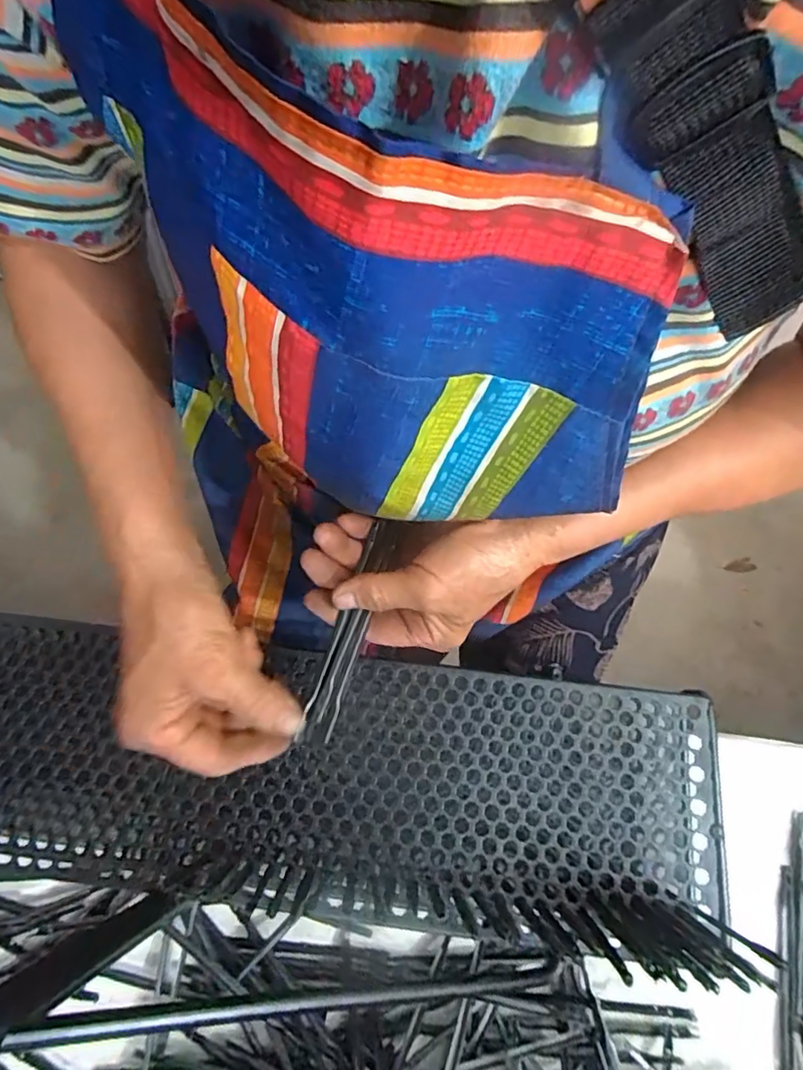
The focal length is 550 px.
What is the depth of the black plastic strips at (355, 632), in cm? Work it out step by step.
Edges: (391, 520), (309, 744)
Actual size ≈ 13.7 cm
Size in the image = √((391 - 309)² + (744 - 520)²) = 239 px
Distance = focal length × actual size / size in the image = 550 × 13.7 / 239 = 31.5 cm
